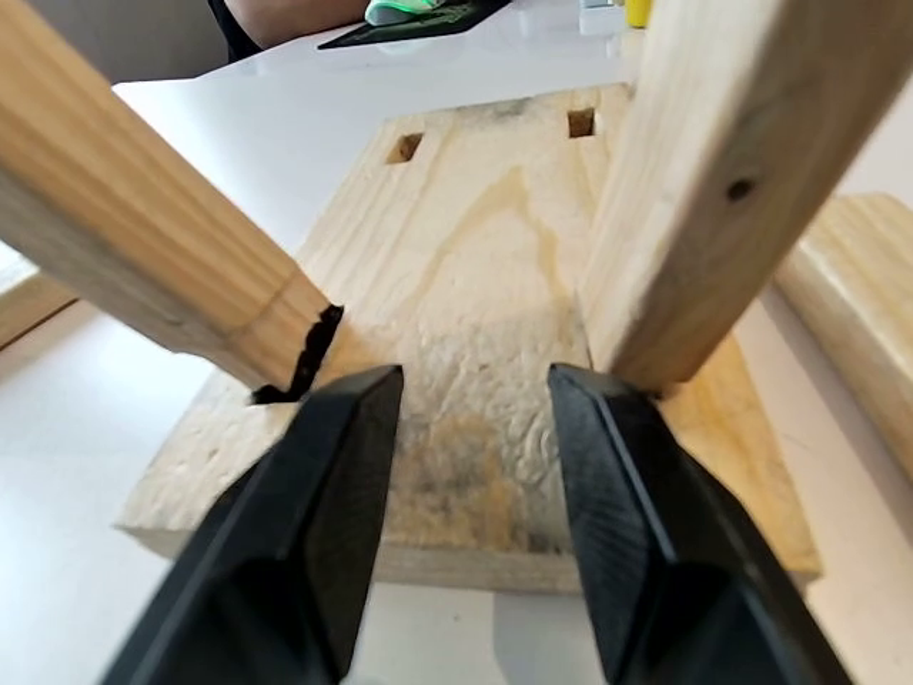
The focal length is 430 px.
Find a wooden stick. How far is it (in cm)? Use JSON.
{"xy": [238, 310], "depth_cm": 10.6}
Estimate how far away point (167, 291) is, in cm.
9.1
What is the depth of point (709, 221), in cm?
6.3
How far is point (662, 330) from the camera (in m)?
0.084
